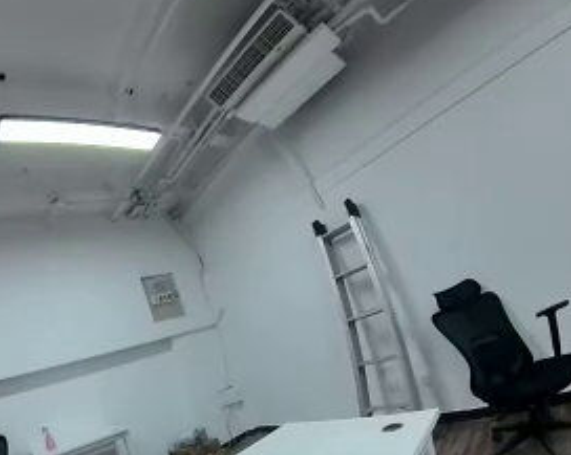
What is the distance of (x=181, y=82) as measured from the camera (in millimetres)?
2669

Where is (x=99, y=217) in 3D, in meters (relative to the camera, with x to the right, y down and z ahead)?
(-1.907, -0.201, 3.036)

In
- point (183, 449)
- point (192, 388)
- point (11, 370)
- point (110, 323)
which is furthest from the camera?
point (192, 388)

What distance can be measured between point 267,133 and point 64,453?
322.6cm

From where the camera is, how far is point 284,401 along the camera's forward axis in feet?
9.62

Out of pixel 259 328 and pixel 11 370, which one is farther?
pixel 259 328

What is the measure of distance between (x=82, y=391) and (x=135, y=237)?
1.75m

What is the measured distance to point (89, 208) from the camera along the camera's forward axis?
290.9 centimetres

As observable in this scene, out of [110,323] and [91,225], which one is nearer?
[110,323]

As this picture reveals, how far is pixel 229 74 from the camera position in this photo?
230.0 centimetres

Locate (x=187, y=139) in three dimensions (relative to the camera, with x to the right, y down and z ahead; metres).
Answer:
(-0.842, -0.838, 2.925)

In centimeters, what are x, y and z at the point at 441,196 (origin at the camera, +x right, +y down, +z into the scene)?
(107.0, -24.3, 233.5)

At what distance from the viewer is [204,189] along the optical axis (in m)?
3.61

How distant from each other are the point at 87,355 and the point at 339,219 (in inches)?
96.34

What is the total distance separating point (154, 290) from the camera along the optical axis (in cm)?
308.0

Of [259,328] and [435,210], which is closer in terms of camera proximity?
[435,210]

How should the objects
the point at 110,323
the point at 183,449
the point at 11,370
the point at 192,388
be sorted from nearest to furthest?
the point at 11,370 < the point at 183,449 < the point at 110,323 < the point at 192,388

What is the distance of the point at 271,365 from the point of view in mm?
3035

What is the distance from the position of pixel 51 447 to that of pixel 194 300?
84.60 inches

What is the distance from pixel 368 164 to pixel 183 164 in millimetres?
1654

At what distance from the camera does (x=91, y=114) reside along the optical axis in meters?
2.27

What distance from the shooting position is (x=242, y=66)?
2.26 m

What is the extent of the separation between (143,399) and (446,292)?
102.88 inches
